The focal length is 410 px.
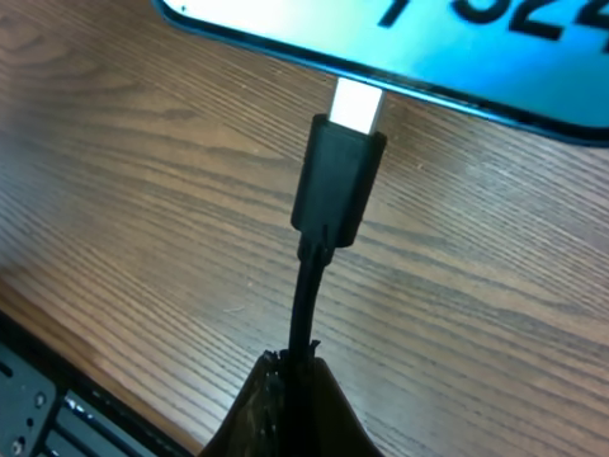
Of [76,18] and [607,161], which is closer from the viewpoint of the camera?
[607,161]

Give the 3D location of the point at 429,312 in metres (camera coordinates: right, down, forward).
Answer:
(0.072, 0.048, 0.236)

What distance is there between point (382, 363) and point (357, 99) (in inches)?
7.83

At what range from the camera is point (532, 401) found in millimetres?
224

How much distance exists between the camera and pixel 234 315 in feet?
0.878

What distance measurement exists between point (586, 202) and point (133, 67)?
0.956 ft

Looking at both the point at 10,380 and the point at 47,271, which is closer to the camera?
the point at 10,380

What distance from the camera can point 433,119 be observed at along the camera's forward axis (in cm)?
23.3

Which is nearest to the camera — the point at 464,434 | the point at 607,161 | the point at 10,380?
the point at 607,161

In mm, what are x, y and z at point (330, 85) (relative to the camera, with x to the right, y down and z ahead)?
(16, -86, 248)

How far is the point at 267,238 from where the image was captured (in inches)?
10.24

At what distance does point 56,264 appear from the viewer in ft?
0.998

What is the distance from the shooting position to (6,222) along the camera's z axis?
31.6 cm

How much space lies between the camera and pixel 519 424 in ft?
0.740

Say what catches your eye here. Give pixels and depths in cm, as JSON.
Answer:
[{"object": "charger", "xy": [336, 178], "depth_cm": 8.2}, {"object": "phone", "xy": [472, 51], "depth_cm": 4.9}]

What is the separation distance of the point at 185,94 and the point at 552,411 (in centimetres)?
28.9

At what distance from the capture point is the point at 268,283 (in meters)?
0.261

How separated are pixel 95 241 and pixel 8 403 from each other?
125 millimetres
